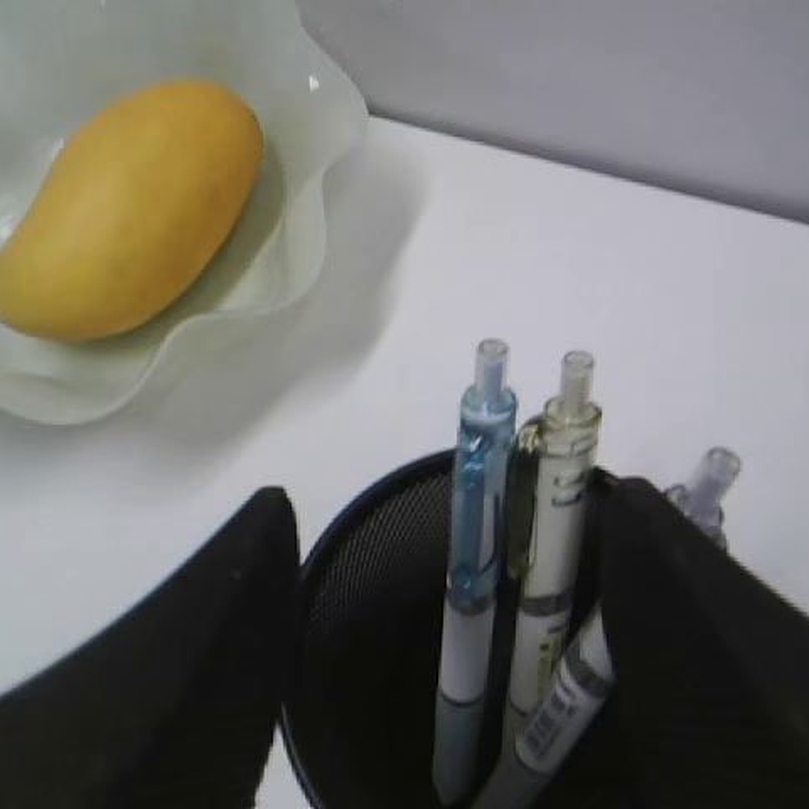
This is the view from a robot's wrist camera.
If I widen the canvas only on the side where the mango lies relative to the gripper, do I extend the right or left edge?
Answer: Left.
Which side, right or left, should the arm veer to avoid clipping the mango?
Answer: Right.
